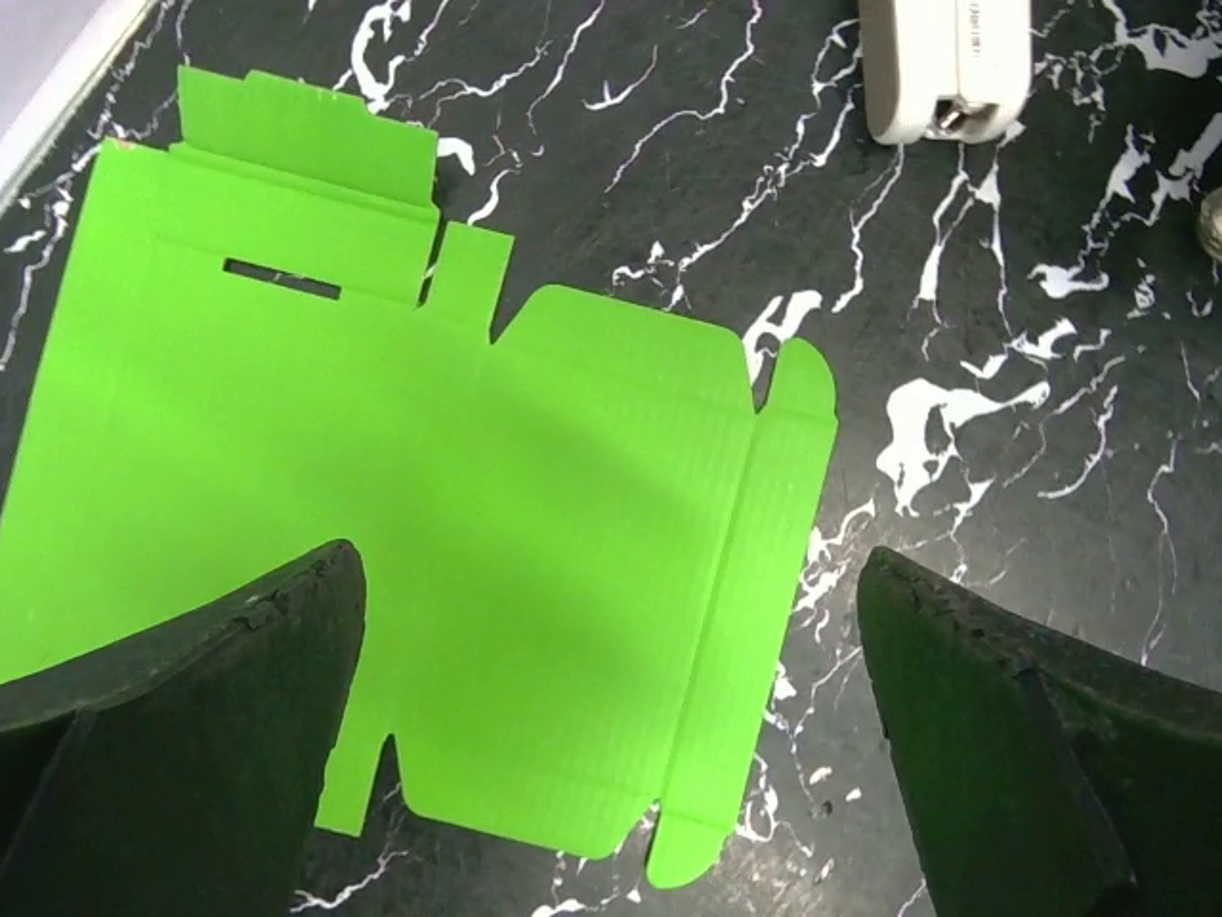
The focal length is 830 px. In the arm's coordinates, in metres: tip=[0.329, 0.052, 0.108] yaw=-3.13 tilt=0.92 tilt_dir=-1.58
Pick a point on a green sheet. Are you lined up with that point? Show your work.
Green sheet: at (566, 491)
Going straight down, the gripper lands at: (602, 541)
Offset right in the image ≈ -0.010 m
Offset up in the image ≈ 0.014 m
Image right, in the arm's axes = (cos(yaw), sin(yaw)) = (cos(-3.13), sin(-3.13)) = (-1.000, -0.012)
Image up, in the arm's axes = (-sin(yaw), cos(yaw)) = (0.012, -1.000)
Move = offset right * image right + offset up * image up = -0.010 * (-1.000, -0.012) + 0.014 * (0.012, -1.000) = (0.010, -0.014) m
Target = tip + move = (0.329, 0.052) + (0.010, -0.014) = (0.339, 0.038) m
Length of the move = sqrt(0.010^2 + (-0.014)^2) = 0.017 m
Lined up (within 0.02 m)? 0.017 < 0.02, so yes
